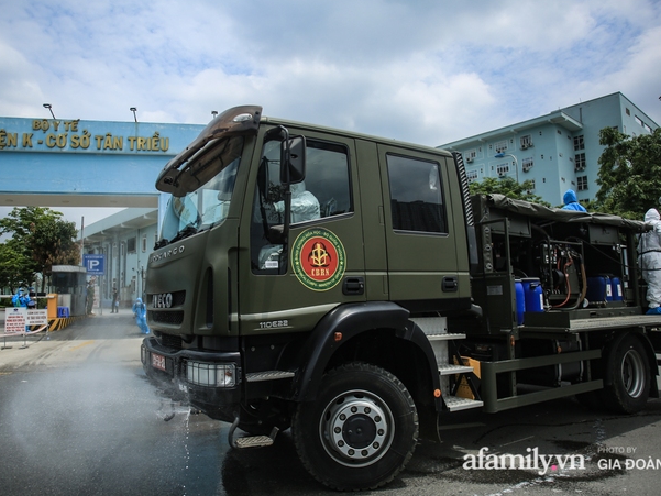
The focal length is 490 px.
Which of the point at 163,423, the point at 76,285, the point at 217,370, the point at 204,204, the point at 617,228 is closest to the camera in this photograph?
the point at 217,370

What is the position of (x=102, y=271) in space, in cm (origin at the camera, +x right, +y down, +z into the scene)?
(-968, 98, 2024)

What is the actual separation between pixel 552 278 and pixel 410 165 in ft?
9.33

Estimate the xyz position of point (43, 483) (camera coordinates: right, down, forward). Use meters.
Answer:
(-2.31, 1.89, 3.81)

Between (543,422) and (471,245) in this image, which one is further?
(543,422)

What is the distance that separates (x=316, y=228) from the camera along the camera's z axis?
3752mm

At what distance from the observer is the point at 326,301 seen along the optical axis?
3721mm

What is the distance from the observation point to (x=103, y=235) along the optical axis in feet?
151

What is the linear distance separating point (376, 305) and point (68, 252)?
30.1m

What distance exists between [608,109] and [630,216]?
96.5ft

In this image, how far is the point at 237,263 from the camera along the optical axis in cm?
340

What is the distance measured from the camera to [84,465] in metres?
4.20

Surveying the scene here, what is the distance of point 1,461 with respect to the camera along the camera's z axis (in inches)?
170

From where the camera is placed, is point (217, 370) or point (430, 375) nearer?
point (217, 370)

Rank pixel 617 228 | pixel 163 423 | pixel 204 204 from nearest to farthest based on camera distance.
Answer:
1. pixel 204 204
2. pixel 163 423
3. pixel 617 228

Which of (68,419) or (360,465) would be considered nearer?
(360,465)

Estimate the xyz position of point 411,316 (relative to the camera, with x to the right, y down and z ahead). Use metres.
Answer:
(0.71, 0.60, 4.31)

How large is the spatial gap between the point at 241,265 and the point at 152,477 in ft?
6.56

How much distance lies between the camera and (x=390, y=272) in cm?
412

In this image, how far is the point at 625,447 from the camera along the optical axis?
4.83 meters

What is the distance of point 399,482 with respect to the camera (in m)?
3.88

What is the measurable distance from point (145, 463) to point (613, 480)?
12.8 ft

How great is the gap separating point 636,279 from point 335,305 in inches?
216
